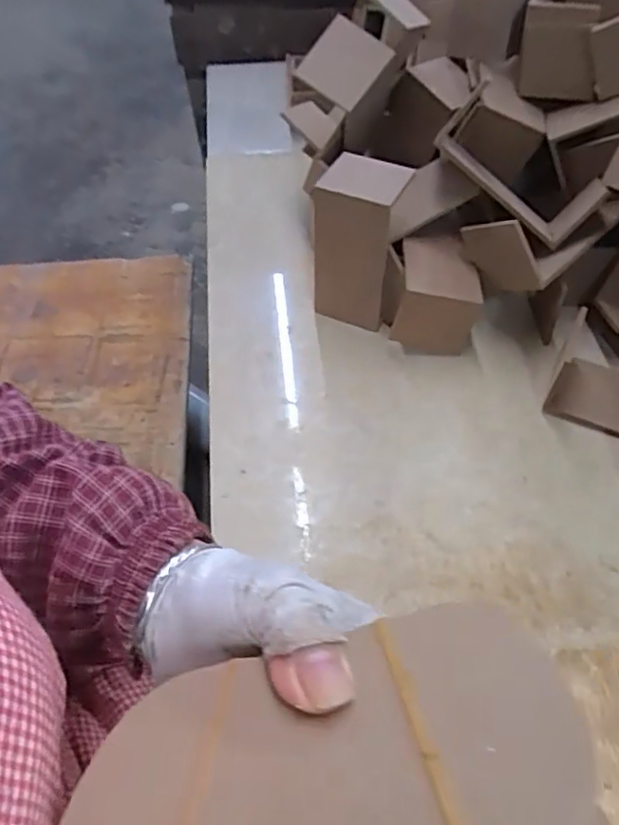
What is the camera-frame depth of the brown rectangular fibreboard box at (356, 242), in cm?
52.8
